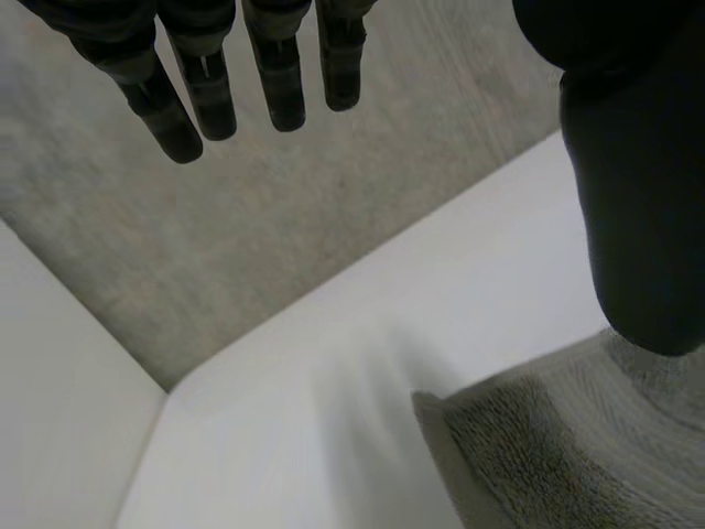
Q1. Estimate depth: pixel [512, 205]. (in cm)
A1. 48.3 cm.

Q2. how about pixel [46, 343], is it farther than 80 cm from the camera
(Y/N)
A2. N.

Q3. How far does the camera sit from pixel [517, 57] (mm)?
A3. 558 mm.

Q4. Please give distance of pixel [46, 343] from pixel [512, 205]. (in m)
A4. 0.523 m.

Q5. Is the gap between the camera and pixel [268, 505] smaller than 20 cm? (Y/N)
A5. N.

